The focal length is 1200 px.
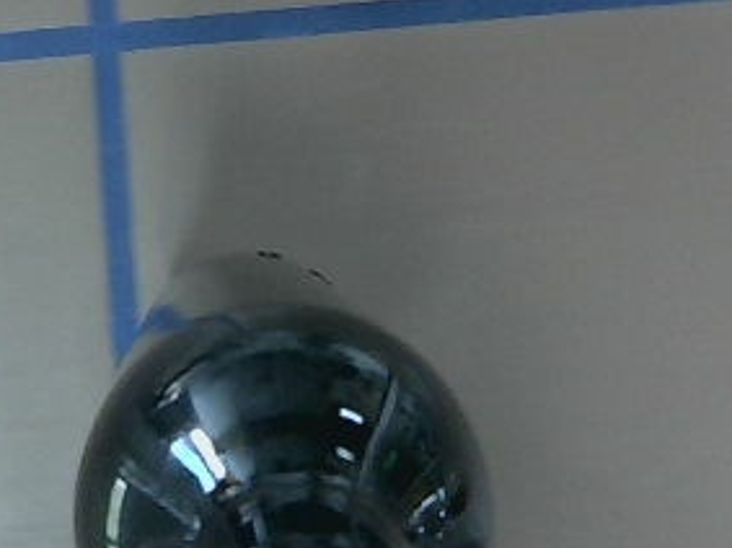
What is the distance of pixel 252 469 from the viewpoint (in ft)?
0.628

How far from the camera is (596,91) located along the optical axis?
425mm

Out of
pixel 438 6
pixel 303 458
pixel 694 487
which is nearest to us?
pixel 303 458

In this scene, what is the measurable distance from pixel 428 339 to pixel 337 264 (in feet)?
0.134

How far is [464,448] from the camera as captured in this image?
0.222 metres

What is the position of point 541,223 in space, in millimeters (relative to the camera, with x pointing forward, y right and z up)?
(425, 60, 18)

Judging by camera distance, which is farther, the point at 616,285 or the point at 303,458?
the point at 616,285

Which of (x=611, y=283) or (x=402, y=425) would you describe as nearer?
(x=402, y=425)

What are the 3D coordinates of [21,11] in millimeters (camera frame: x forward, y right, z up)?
(392, -117, 89)

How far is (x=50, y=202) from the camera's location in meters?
0.399

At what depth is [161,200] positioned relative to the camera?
15.93 inches

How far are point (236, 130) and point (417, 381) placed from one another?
0.679ft

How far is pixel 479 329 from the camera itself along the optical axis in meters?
0.425

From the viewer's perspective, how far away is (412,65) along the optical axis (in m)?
0.414

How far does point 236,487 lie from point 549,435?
258 millimetres

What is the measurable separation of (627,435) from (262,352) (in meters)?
0.253

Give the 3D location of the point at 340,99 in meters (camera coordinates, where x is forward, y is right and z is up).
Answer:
(0.411, -0.009, 0.060)

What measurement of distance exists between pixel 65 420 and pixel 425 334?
12.7 centimetres

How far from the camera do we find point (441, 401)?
22.1cm

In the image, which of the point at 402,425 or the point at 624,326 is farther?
the point at 624,326

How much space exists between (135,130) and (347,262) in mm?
86

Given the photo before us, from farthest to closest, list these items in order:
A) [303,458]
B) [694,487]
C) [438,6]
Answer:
[694,487] > [438,6] > [303,458]

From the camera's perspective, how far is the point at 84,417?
407mm
